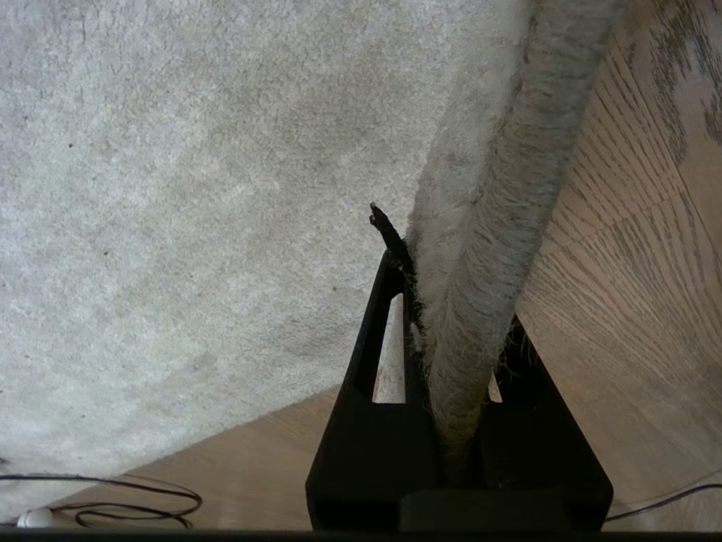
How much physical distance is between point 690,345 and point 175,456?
63.3 centimetres

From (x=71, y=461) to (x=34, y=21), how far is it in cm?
65.6

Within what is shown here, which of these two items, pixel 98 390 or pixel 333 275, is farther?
pixel 98 390

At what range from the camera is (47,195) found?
331 mm

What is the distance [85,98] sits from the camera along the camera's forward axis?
0.906 feet

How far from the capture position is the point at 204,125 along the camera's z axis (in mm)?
283

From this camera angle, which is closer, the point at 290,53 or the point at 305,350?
the point at 290,53

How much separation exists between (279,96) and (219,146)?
51mm

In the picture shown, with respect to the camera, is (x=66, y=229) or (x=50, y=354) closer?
(x=66, y=229)

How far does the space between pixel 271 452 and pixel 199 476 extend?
162mm

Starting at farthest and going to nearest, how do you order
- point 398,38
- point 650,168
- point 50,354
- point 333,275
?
point 50,354 → point 333,275 → point 650,168 → point 398,38

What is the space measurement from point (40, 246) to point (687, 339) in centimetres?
53.9

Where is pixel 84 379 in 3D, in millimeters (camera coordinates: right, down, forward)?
(-287, 112, 521)

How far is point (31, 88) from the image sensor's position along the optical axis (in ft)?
0.898

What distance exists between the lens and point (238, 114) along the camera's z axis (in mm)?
277

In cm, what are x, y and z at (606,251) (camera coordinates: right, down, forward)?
(17.9, -1.4, 35.1)

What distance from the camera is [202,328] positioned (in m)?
0.438

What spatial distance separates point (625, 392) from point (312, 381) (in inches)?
12.91

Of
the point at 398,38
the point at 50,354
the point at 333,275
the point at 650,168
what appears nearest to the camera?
the point at 398,38

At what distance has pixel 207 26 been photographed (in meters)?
0.241

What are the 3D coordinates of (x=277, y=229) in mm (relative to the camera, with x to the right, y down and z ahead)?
(-58, -28, 342)

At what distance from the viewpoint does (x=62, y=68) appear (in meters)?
0.263

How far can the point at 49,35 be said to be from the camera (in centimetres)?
25.0
